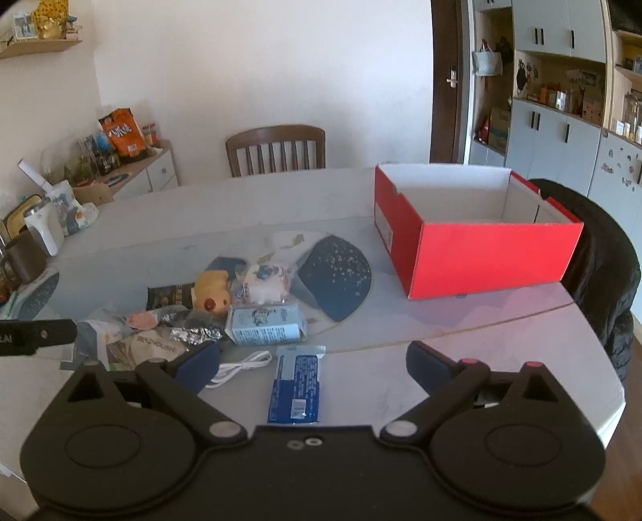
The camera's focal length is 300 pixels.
What's the camera's distance to the spot at [368, 113], in centimetres? 125.2 centimetres
How far is the spot at [333, 69] located from the spot at [104, 287], in centimetres? 124.8 centimetres
Ranking the spot at [104, 287] and the spot at [500, 308] by distance from the camera, which comes out farther? The spot at [104, 287]
Give the depth of the spot at [454, 235] relative to the camera. In centimetres, please. 30.0 centimetres
